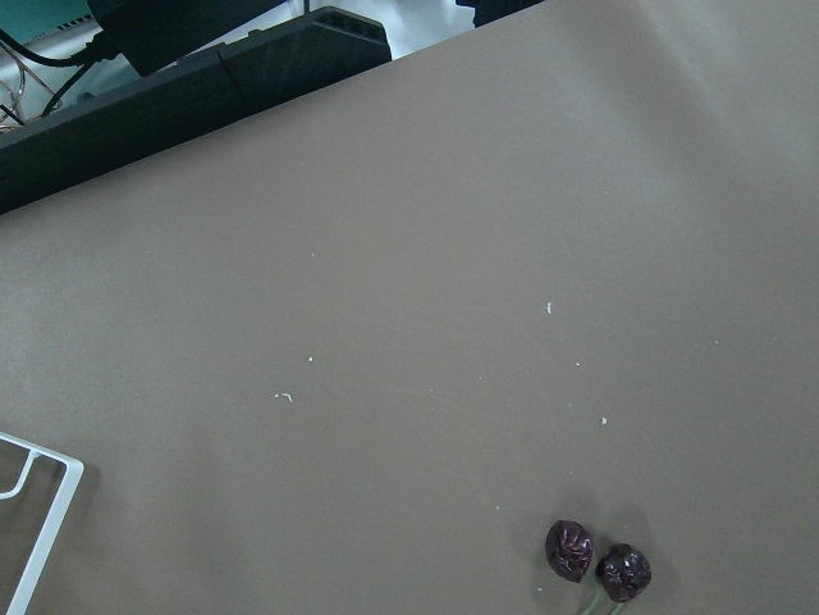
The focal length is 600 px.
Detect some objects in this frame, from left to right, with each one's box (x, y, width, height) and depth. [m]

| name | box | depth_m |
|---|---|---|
| white plastic frame | [0, 432, 84, 183] | 0.346 |
| dark red cherry | [545, 520, 49, 63] | 0.297 |
| dark red cherry | [595, 543, 56, 59] | 0.294 |

